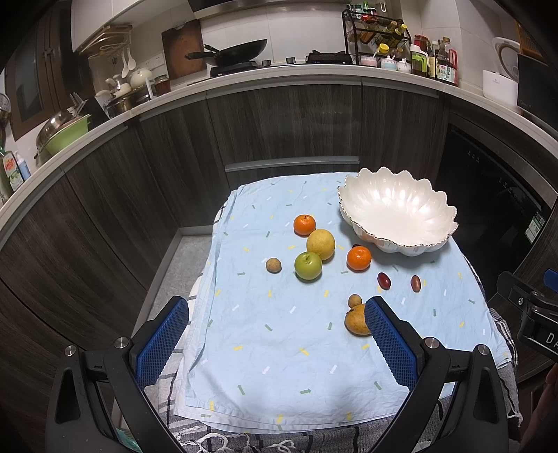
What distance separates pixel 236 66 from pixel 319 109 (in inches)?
17.90

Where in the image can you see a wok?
(233,51)

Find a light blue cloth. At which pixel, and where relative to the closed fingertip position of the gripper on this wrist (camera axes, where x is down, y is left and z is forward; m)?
(279, 340), offset (0.123, -0.006, 0.169)

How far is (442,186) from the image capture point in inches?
29.51

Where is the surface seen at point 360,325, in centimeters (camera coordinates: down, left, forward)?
(12.6, -12.0, 27.0)

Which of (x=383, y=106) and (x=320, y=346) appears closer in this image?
(x=320, y=346)

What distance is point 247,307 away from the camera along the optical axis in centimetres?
34.8

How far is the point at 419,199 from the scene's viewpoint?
457mm

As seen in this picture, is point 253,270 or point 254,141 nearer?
point 253,270

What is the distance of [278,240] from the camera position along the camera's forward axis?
0.46 metres

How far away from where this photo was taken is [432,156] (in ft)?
2.46

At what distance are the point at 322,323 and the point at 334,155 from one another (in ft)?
2.39

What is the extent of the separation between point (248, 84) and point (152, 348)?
32.91 inches

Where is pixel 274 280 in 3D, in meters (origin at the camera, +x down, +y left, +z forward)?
(0.078, 0.003, 0.384)

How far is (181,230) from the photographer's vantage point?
1.21 metres

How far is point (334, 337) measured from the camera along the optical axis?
11.45 inches

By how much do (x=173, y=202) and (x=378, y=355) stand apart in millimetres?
1123

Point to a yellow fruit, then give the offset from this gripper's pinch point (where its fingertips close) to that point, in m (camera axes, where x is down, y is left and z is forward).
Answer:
(321, 244), offset (-0.021, -0.081, 0.246)

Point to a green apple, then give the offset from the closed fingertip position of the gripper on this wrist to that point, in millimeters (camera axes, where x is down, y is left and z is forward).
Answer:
(307, 265), offset (13, -53, 225)

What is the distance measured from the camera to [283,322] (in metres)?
0.32

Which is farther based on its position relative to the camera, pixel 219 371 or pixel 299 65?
pixel 299 65

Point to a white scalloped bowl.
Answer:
[398,216]
